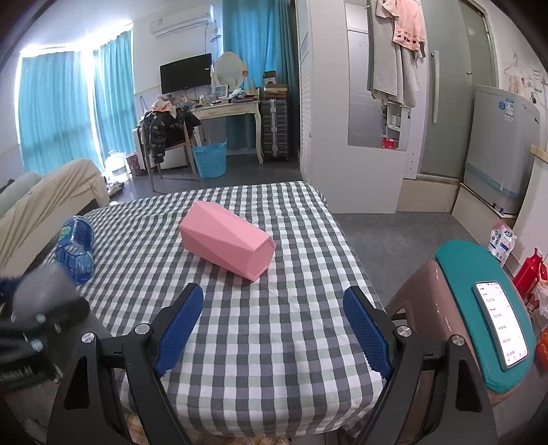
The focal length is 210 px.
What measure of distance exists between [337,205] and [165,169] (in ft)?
7.25

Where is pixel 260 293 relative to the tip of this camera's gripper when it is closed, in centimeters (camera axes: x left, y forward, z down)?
(1.5, 7.9, 2.8)

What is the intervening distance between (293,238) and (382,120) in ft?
3.68

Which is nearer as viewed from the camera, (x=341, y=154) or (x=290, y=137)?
(x=341, y=154)

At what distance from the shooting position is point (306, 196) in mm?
378

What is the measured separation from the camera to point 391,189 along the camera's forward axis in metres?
1.20

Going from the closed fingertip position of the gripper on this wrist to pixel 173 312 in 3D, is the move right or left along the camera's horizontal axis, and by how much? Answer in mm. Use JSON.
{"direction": "left", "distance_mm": 46}

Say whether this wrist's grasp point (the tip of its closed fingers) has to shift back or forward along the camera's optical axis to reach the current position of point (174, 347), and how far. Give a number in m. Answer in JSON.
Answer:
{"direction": "back", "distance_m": 0.058}

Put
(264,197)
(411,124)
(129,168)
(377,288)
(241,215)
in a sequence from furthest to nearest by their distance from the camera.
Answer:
1. (129,168)
2. (411,124)
3. (377,288)
4. (264,197)
5. (241,215)

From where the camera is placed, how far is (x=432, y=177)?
3.789 feet

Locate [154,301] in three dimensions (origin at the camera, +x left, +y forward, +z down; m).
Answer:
(0.132, 0.198, 0.078)

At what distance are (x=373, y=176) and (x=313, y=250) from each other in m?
1.12

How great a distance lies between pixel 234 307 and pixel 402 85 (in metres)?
1.25

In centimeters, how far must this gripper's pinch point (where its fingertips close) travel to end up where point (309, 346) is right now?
7.3

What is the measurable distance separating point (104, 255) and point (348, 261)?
0.36 metres

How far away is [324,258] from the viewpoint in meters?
0.24

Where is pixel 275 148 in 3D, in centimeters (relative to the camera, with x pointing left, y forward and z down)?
(-2.2, 219.3, -90.2)

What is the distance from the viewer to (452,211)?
1260 millimetres

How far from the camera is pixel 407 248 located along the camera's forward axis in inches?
39.83

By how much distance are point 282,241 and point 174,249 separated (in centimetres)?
15.1

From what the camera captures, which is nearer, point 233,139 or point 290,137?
point 290,137

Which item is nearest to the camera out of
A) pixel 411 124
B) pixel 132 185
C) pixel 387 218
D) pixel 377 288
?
pixel 377 288

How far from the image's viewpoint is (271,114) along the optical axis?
196.7 centimetres

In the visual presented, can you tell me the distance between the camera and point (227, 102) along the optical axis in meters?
1.97

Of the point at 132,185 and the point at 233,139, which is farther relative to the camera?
the point at 233,139

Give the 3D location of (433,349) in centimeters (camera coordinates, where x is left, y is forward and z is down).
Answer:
(-6.3, 5.6, 4.7)

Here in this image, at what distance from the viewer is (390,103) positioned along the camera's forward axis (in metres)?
0.90
